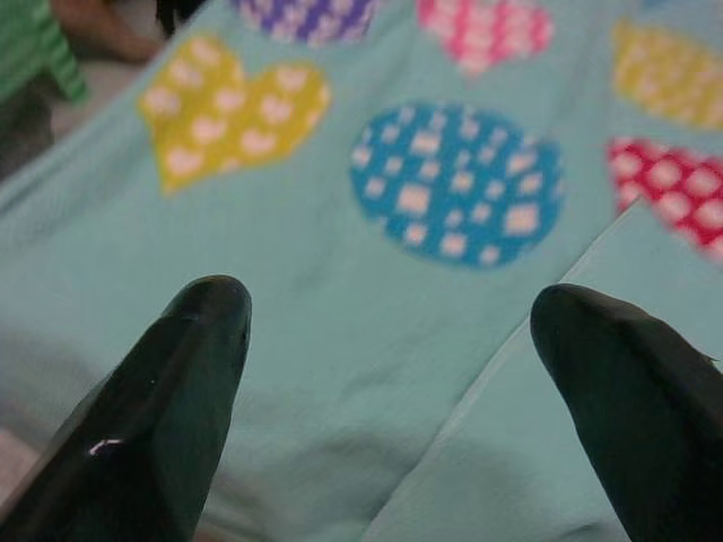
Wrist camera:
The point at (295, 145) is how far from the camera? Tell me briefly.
About 7.2 inches from the camera.
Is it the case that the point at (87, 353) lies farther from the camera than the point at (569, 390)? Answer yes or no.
yes
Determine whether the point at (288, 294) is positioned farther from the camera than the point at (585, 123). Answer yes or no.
no
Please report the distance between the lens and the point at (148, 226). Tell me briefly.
Roughly 6.0 inches from the viewpoint.
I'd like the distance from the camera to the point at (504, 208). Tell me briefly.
Maybe 7.1 inches.
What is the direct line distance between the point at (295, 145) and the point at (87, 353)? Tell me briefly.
My estimate is 4.1 inches.
